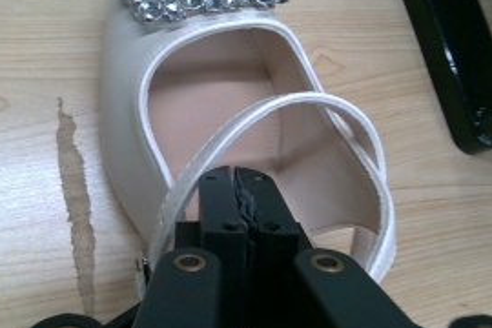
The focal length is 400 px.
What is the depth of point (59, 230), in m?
0.148
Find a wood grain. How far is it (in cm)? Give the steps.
Pixel: (75, 214)
Endpoints: (61, 98), (94, 309)
Size in pixels = √((94 - 61)² + (309 - 98)²) = 214 px
Real size ≈ 8.2 cm
Distance from the camera = focal length × real size / size in pixels = 400 × 8.2 / 214 = 15.3 cm
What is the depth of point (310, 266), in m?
0.074
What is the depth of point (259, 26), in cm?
13.6
